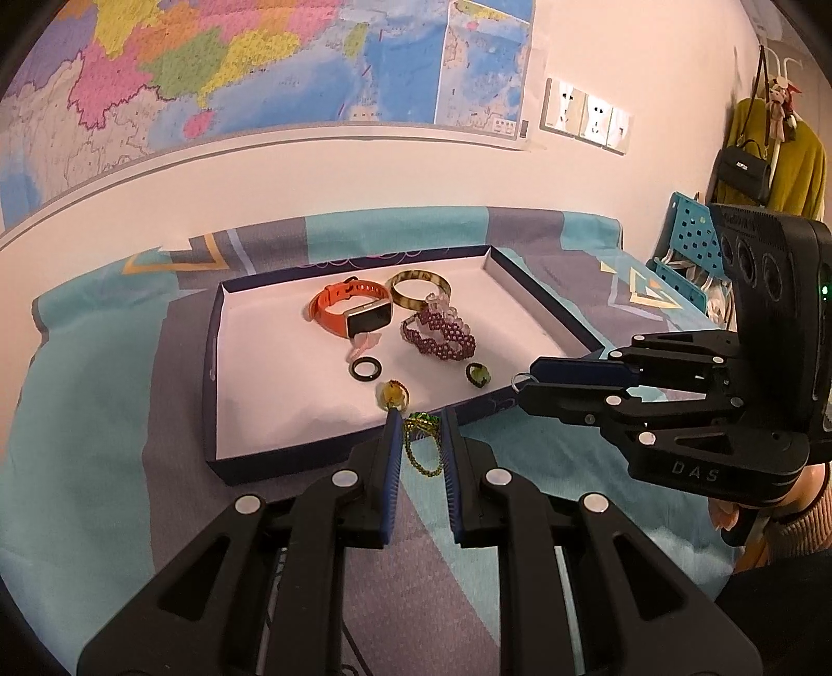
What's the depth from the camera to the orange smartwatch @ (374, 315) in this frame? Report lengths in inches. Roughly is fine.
10 inches
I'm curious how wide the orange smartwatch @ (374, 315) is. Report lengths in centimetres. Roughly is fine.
7 centimetres
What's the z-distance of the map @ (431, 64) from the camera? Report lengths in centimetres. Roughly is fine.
28 centimetres
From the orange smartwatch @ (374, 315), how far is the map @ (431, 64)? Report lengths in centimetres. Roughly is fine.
31 centimetres
